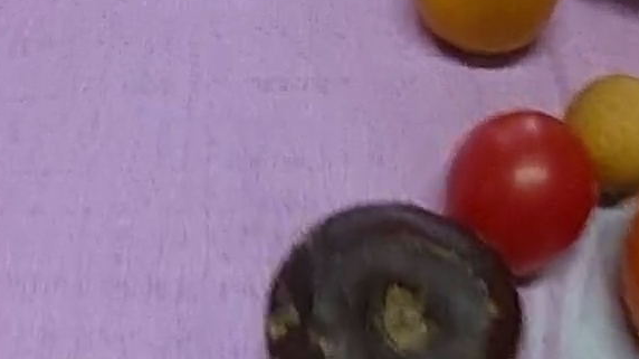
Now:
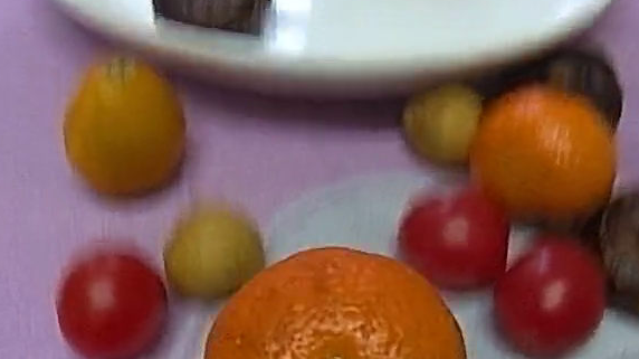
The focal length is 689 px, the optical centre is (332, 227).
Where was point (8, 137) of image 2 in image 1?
out of view
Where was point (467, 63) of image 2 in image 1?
out of view
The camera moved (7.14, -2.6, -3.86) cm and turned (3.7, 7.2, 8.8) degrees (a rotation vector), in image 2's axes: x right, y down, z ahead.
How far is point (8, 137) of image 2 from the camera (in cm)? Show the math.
Same point in image 1: out of view, so can't triangulate
Depth by eye: about 21.9 cm
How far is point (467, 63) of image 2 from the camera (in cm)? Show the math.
Same point in image 1: out of view, so can't triangulate
Depth by eye: about 20.1 cm
